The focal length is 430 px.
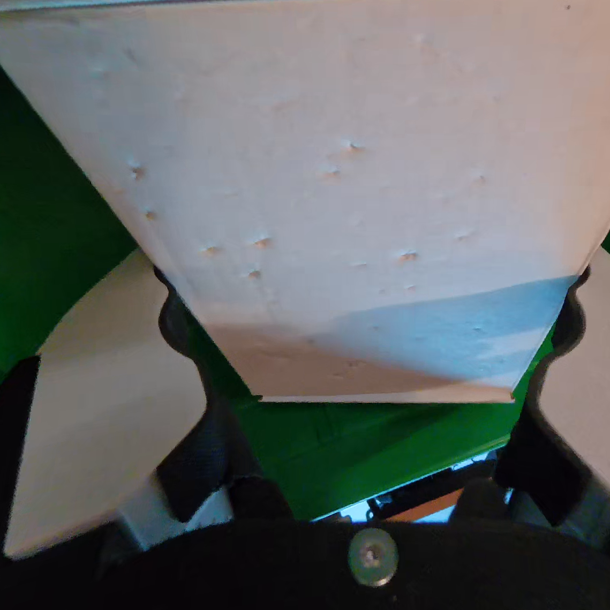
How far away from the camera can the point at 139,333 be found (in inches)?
3.67

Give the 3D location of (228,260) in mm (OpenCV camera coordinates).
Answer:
(-16, -10, 98)

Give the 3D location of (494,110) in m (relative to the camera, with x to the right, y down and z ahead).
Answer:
(0.029, -0.030, 0.059)

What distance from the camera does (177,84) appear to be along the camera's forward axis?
0.205 feet

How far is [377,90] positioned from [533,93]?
0.91 inches

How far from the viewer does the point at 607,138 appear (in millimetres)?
61

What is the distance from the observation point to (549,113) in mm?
58

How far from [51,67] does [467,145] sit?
61 millimetres

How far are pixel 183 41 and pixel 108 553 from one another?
66mm

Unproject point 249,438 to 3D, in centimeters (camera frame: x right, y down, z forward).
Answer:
(-2.2, 5.8, 20.7)

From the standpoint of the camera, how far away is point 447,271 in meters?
0.094

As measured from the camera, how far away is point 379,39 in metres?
0.053

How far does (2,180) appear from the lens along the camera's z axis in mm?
140

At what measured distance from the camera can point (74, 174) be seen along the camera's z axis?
0.142 meters

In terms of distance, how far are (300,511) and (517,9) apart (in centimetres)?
19.0

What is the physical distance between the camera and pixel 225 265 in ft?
0.328

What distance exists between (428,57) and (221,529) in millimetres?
66
